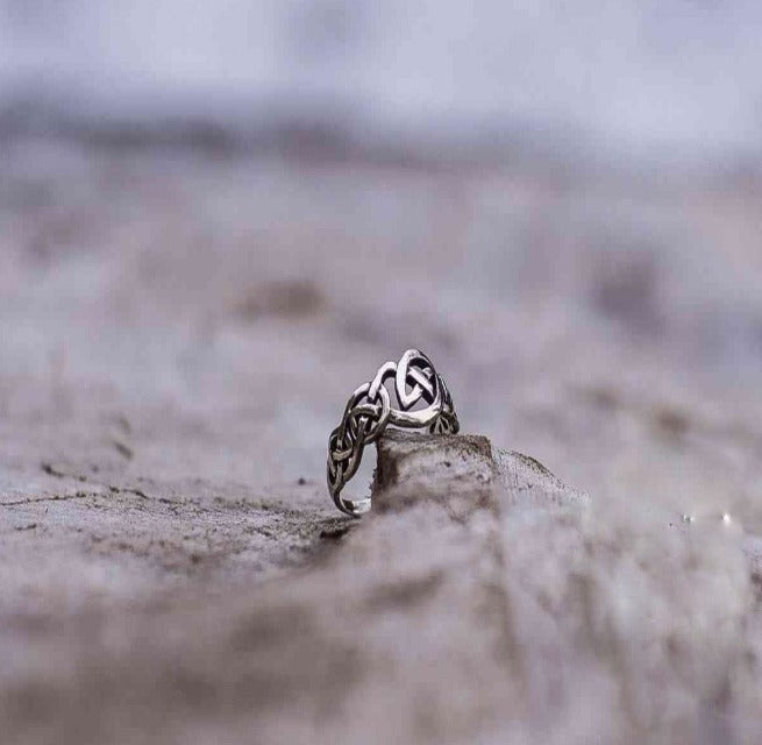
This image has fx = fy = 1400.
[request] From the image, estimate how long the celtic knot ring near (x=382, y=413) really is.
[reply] Judging from the image, the celtic knot ring near (x=382, y=413) is about 2.1cm long.
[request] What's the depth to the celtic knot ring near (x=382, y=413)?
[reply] The celtic knot ring near (x=382, y=413) has a depth from the camera of 17.3cm.
